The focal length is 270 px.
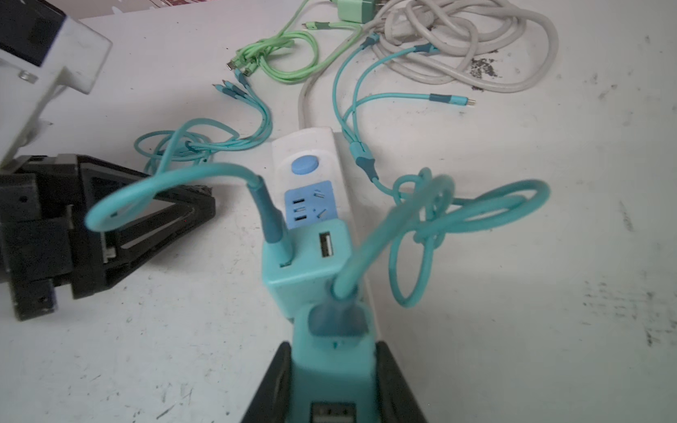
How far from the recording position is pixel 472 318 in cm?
16.6

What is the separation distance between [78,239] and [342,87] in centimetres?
24.0

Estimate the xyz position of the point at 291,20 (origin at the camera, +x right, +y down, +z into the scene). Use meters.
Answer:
(-0.063, -0.239, 0.353)

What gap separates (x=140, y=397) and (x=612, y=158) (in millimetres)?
352

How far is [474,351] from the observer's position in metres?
0.16

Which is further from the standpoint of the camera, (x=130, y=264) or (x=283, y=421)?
(x=130, y=264)

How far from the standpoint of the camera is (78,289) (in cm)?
14.4

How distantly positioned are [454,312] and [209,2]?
536mm

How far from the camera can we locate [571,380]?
5.76 inches

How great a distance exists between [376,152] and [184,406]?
0.687 ft

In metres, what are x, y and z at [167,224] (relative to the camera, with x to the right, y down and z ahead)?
(-0.118, 0.008, 0.187)

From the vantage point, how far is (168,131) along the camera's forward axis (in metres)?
0.28

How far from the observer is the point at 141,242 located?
0.17 meters

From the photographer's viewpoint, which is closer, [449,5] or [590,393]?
[590,393]

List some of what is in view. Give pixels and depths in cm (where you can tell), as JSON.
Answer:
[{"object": "teal plug", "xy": [331, 385], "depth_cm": 7.2}, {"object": "green charger", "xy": [356, 7], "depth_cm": 32.0}, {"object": "white power strip", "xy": [309, 145], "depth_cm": 20.7}, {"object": "coiled grey cord", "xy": [472, 43]}]

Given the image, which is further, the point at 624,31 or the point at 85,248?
the point at 624,31

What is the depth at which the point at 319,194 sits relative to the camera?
170mm

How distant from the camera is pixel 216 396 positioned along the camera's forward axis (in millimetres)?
165
